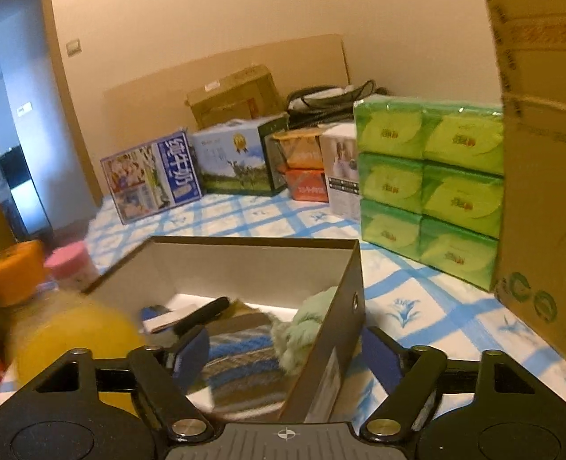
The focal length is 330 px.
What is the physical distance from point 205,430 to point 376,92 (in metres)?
1.58

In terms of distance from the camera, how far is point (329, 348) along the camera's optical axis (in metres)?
0.28

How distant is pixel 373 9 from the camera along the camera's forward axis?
1261 mm

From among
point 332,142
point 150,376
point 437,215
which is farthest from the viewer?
point 332,142

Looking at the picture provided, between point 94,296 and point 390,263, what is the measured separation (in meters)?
0.46

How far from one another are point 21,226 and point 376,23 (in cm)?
347.2

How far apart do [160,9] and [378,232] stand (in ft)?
5.64

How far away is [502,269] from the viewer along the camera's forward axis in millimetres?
368

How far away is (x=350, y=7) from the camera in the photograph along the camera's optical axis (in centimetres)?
143.1

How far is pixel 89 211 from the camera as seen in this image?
2.78 metres

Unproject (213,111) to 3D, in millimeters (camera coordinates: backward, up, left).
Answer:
(-1487, 565, 330)

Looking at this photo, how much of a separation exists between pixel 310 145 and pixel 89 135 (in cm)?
148.1

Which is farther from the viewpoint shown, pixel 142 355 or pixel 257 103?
pixel 257 103

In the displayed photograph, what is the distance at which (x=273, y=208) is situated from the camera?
2.752 feet

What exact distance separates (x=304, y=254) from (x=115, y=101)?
161.9cm

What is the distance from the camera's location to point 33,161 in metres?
2.47

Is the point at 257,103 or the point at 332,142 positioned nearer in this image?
the point at 332,142

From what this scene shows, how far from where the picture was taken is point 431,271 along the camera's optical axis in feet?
1.56

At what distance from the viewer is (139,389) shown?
0.08m

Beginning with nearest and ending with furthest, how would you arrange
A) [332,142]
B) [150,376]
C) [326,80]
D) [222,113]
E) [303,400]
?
1. [150,376]
2. [303,400]
3. [332,142]
4. [222,113]
5. [326,80]

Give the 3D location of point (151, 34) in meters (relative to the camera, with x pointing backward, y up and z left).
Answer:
(-1.477, 1.074, 0.710)

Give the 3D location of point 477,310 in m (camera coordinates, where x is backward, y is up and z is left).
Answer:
(-0.375, -0.103, -0.258)

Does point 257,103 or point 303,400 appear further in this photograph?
point 257,103
